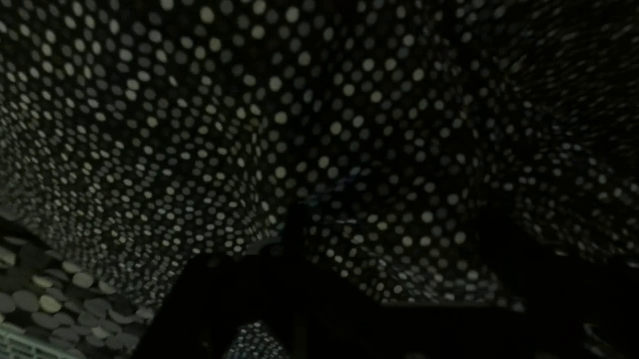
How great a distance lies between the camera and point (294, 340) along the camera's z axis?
101mm

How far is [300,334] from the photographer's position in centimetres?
9.9
